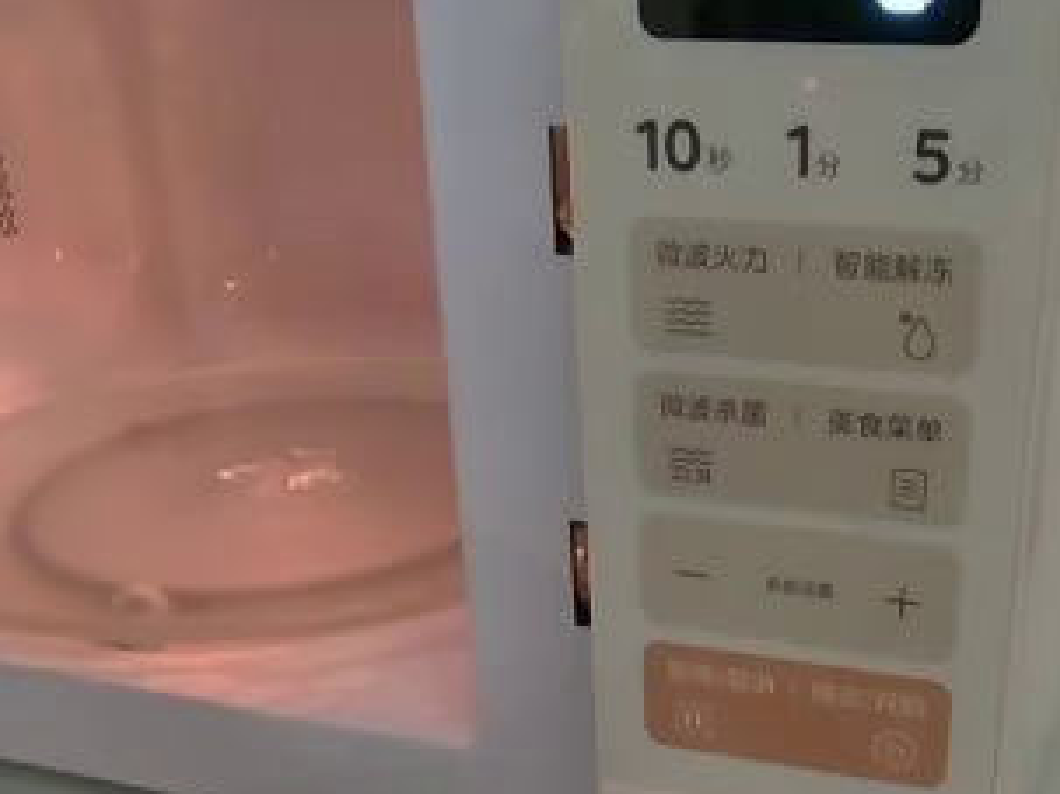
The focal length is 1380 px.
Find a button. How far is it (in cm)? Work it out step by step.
Location: (855, 596)
Edge pixels: (643, 570), (956, 607)
Span in pixels = √((956 − 643)² + (607 − 570)²) = 315 px
Real span ≈ 5.7 cm
Depth = focal length × real span / span in pixels = 1380 × 5.7 / 315 = 25.0 cm
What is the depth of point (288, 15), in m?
0.531
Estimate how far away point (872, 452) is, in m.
0.230
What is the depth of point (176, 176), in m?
0.557
